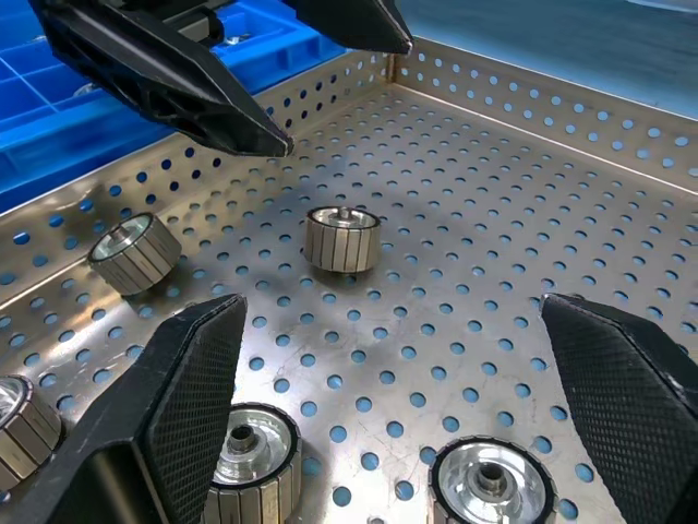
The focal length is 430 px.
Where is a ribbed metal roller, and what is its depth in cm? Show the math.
Position in the image: (29, 426)
Endpoints: (30, 382), (30, 474)
Size in pixels = 474 - 382 = 92 px
True size ≈ 3.0 cm
Distance = focal length × true size / size in pixels = 430 × 3.0 / 92 = 14.0 cm
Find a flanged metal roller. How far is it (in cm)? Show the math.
Position in the image: (485, 480)
Endpoints: (429, 480), (552, 480)
Size in pixels = 552 - 429 = 123 px
True size ≈ 3.5 cm
Distance = focal length × true size / size in pixels = 430 × 3.5 / 123 = 12.2 cm
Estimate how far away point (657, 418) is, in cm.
6.4
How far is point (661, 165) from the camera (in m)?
0.26
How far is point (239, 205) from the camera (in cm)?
24.8
